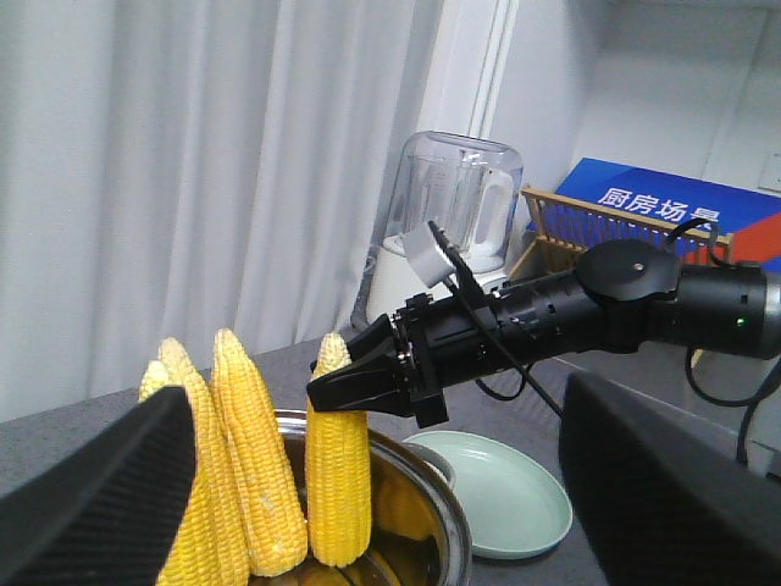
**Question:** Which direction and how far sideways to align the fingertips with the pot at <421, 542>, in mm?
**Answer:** Approximately 38mm right.

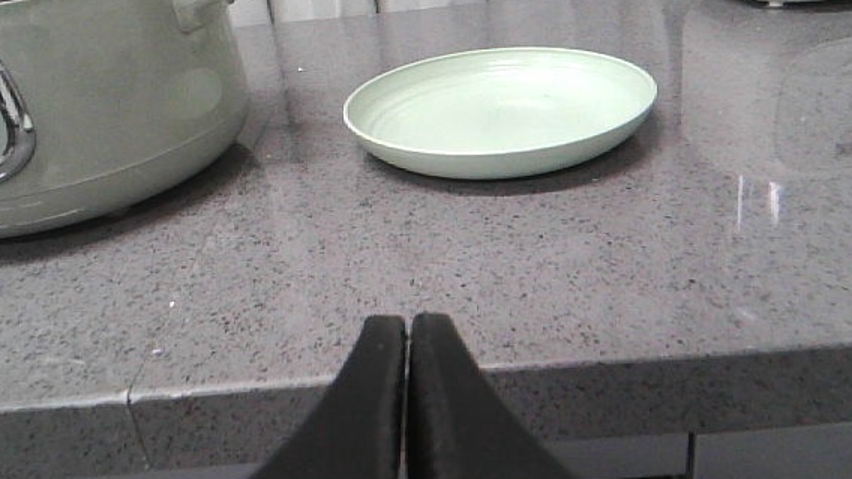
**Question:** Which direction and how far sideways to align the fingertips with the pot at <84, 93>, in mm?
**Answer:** Approximately 162mm left.

